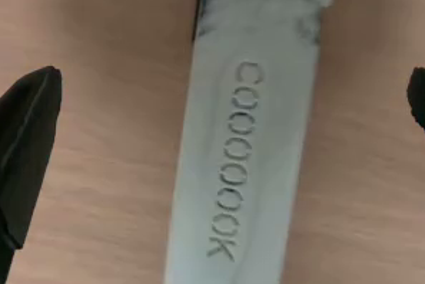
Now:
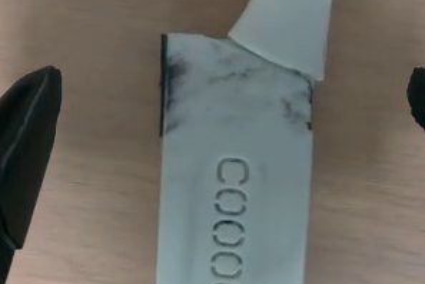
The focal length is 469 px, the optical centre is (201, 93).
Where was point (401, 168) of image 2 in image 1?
[387, 90]
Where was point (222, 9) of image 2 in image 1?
out of view
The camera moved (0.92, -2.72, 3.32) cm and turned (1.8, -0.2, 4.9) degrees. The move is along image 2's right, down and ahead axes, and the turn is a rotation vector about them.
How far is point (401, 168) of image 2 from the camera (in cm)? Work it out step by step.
Same point in image 1: (387, 90)
Lens distortion: small
With the camera's turn undone = (387, 90) rotated by (-1.8, 0.2, -4.9) degrees = (389, 89)
Parallax in y = 89 - 168 = -79 px
Pixels from centre = 89 - 93 = -4 px
Depth = (focal length × move down - pixels from centre × move ahead) / parallax = (469 × (-2.72) - (-4) × 3.32) / (-79) = (-1275.68 - (-13.28)) / (-79) = -1262.4 / (-79) = 16.0 cm
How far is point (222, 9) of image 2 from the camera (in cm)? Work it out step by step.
Same point in image 1: out of view, so can't triangulate
Depth by eye ≈ 15.6 cm
